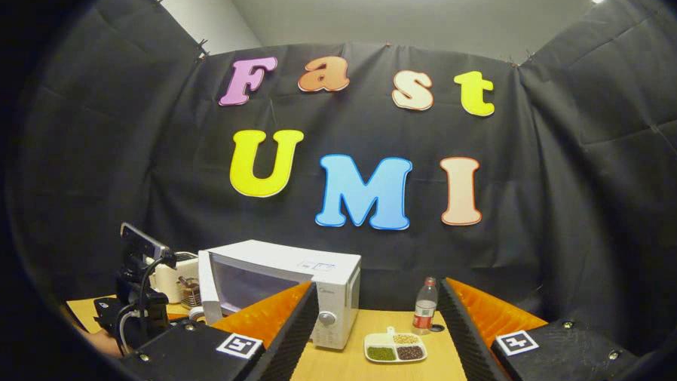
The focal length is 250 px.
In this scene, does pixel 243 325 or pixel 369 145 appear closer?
pixel 243 325

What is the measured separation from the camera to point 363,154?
2.942 feet

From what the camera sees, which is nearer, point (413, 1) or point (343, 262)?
point (343, 262)

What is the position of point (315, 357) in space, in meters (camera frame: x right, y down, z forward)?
(-0.078, 0.463, 0.463)

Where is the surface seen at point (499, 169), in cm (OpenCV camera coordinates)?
(63.4, -9.3, 80.1)

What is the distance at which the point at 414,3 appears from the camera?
53.31 inches

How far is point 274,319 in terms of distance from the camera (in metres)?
0.103

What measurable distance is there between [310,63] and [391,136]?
57.3cm

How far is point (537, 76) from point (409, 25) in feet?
4.779

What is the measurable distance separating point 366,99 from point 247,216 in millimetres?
724

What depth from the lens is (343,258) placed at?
72.1cm

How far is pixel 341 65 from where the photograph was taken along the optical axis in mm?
978

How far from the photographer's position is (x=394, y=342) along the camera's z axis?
526 mm

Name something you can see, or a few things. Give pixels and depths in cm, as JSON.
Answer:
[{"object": "microwave", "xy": [321, 268], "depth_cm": 59.4}, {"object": "plate", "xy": [395, 347], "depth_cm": 50.1}]

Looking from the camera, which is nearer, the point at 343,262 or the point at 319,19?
the point at 343,262

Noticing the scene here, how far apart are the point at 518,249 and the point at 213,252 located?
1.041 meters

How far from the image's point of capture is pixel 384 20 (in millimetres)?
1630

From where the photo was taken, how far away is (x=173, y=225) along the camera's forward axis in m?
0.977
